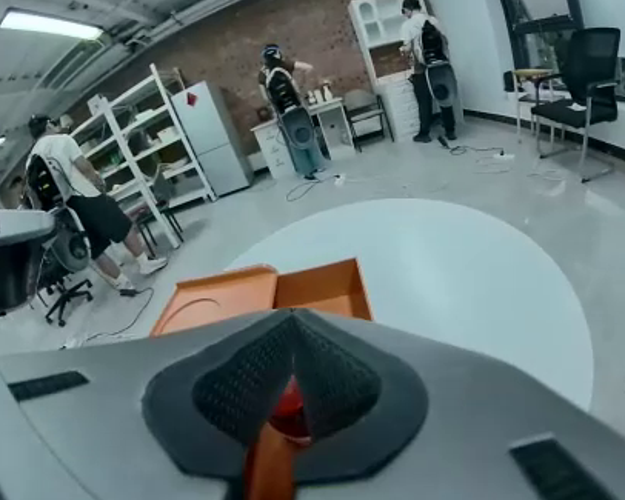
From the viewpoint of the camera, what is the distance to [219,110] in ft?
8.334

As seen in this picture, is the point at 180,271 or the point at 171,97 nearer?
the point at 180,271

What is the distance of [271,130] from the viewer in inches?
104.55

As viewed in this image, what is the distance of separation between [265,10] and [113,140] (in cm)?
301.1

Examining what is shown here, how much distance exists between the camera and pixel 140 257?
6.241 feet

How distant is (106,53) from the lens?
5.767 feet

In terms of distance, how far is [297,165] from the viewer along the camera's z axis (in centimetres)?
261.9

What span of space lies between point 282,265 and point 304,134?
232.8 cm

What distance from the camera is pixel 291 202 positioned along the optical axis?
7.456 feet

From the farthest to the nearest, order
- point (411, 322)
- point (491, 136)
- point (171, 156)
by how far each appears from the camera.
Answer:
point (171, 156) > point (491, 136) > point (411, 322)

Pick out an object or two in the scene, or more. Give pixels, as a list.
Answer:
- box wall (270, 480)
- red cap (288, 405)

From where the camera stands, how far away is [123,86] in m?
2.521

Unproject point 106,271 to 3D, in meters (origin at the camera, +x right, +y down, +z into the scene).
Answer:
(-1.757, 0.279, 1.623)

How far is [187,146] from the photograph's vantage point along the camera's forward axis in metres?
2.623

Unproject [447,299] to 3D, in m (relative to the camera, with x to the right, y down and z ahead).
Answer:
(0.152, 0.060, 0.253)

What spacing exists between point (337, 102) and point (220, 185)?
1968 mm

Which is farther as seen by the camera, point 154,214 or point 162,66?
point 162,66

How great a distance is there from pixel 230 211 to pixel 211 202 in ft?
2.579
